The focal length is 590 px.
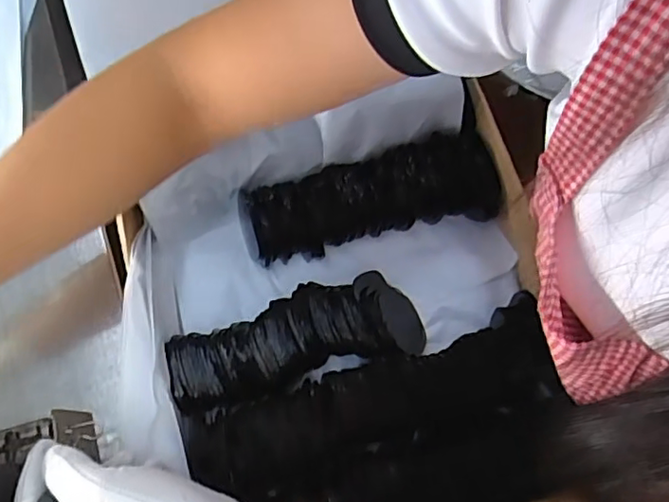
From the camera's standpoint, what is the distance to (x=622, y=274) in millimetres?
260

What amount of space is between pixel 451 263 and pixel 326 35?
0.250 m

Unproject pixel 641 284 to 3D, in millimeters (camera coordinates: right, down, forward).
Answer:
(133, 15, 257)

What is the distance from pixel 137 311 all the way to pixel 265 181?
0.457 feet

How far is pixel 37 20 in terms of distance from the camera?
1.751 ft

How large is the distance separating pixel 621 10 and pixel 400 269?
301mm

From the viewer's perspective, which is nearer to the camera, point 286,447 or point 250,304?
point 286,447

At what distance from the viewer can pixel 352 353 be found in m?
0.435

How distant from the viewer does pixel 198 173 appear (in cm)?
43.6

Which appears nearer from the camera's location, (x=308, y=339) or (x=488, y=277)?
(x=308, y=339)

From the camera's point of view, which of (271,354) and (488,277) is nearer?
(271,354)

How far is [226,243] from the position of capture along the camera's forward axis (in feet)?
1.599

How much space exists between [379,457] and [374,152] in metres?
0.231

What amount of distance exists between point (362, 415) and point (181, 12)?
33.9 centimetres

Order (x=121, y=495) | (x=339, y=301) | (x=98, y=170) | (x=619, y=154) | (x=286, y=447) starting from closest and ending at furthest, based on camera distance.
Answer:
(x=619, y=154) → (x=121, y=495) → (x=98, y=170) → (x=286, y=447) → (x=339, y=301)

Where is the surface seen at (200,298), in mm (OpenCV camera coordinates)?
(-106, 38, 469)

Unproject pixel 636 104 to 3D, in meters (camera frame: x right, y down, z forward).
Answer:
(0.115, -0.056, 0.225)

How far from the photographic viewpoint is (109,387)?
0.418 metres

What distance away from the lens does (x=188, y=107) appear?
0.330 metres

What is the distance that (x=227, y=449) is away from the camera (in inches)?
15.97

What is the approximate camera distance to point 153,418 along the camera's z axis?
373 millimetres

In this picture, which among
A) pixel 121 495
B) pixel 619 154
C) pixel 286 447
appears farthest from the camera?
pixel 286 447

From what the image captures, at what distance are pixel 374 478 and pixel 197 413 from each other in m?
0.131
